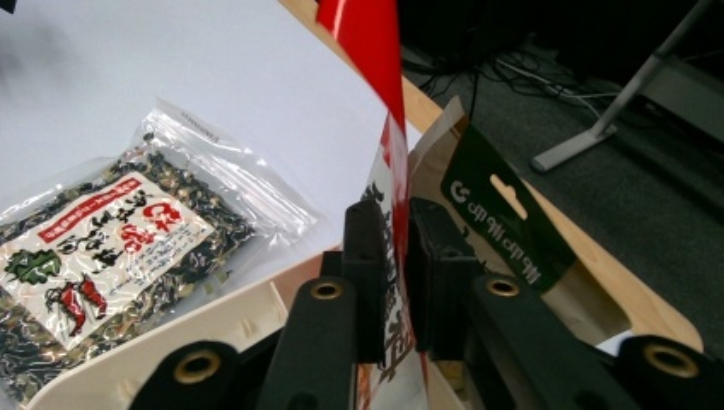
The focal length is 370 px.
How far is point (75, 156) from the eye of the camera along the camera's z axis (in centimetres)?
34.1

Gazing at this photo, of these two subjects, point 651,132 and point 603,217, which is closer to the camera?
point 603,217

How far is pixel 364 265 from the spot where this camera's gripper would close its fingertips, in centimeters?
4.0

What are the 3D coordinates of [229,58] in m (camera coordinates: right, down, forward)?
(-0.164, -0.182, 0.461)

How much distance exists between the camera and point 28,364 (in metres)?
0.226

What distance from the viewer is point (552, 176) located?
1418 mm

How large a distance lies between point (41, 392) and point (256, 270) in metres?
0.138

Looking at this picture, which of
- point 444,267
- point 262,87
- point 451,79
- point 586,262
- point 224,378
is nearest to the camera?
point 224,378

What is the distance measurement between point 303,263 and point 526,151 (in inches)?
56.95

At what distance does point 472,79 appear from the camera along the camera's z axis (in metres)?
1.741

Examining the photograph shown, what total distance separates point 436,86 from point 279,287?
159.1 centimetres

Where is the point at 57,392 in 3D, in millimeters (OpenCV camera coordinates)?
(-157, 96, 190)

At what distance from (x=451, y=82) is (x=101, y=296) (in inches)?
66.53

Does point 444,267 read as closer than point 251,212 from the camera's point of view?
Yes

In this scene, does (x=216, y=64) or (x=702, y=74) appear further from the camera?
(x=702, y=74)

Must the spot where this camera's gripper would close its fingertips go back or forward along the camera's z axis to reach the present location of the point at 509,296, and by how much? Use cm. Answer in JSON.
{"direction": "back", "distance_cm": 4.6}

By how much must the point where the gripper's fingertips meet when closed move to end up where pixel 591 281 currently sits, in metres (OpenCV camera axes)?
(0.079, 0.022, 0.028)

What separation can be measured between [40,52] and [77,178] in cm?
22.2

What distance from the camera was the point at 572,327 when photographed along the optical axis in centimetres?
15.3

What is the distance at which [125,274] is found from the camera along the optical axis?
0.872 ft

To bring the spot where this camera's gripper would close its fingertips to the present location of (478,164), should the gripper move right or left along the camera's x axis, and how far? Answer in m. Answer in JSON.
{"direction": "right", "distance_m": 0.044}

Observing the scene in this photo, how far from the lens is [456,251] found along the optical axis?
0.251 ft

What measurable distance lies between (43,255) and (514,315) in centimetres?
32.5

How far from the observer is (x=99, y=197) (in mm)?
299

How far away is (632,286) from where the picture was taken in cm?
35.9

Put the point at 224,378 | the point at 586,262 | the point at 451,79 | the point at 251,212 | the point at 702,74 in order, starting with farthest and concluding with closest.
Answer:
the point at 451,79, the point at 702,74, the point at 586,262, the point at 251,212, the point at 224,378

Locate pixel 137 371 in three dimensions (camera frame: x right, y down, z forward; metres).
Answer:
(-0.135, 0.100, 0.222)
